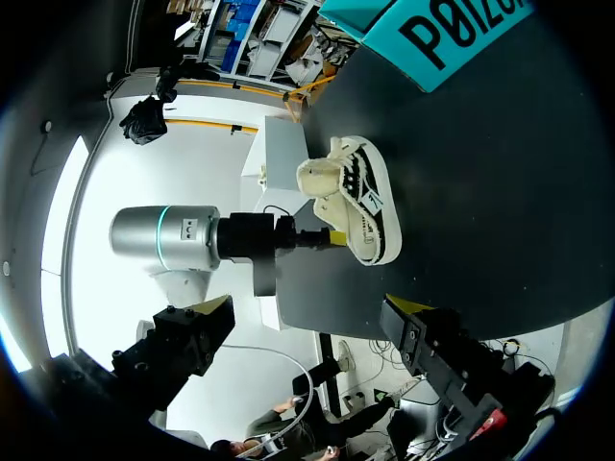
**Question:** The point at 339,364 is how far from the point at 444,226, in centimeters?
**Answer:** Estimated: 166.4cm.

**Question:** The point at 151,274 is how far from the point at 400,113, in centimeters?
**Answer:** Estimated: 50.6cm.

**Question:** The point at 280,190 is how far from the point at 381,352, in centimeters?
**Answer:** Estimated: 134.5cm.

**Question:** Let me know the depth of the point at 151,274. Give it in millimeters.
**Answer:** The camera is 245mm from the point at 151,274.

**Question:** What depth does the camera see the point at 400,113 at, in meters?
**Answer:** The point at 400,113 sits about 0.297m away.

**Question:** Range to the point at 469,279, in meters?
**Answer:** The point at 469,279 sits about 0.198m away.

